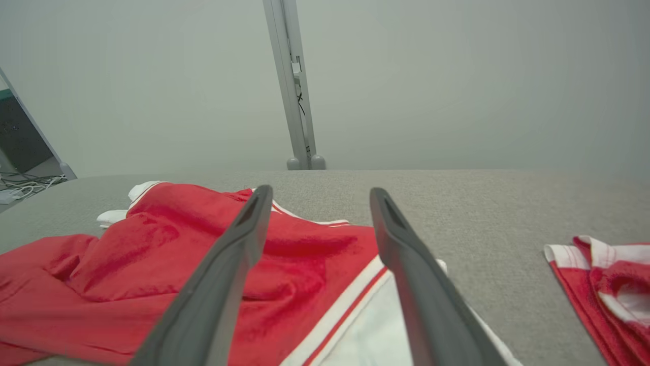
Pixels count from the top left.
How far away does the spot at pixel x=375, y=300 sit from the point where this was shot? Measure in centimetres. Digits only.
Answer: 18.7
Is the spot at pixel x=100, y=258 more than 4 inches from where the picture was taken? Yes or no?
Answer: yes
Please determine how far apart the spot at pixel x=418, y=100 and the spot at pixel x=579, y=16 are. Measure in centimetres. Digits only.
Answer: 32.6
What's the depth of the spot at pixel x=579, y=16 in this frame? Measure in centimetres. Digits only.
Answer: 44.5
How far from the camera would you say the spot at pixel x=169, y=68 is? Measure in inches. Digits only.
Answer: 25.5
